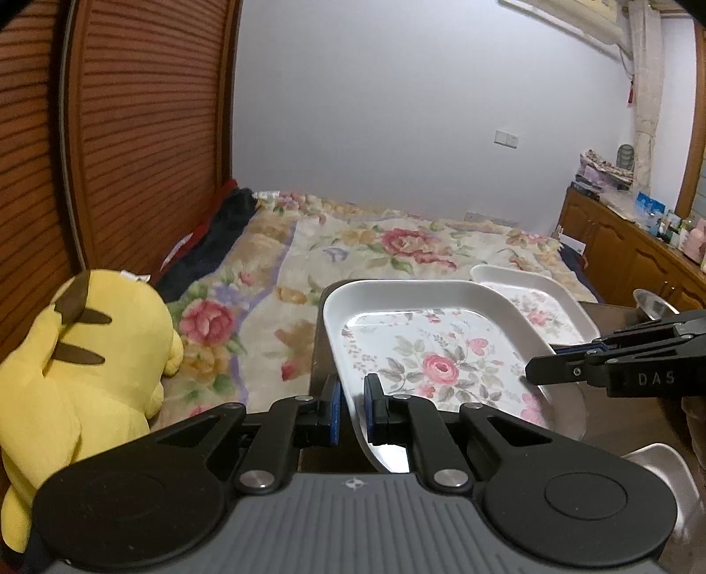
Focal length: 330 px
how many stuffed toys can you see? just one
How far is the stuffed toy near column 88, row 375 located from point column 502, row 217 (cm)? 236
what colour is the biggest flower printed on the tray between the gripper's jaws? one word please pink
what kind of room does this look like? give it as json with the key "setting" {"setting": "bedroom"}
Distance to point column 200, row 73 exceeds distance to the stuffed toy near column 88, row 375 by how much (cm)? 37
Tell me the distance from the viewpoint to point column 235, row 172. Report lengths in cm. 192
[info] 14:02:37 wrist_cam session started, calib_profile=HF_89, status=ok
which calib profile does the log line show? HF_89
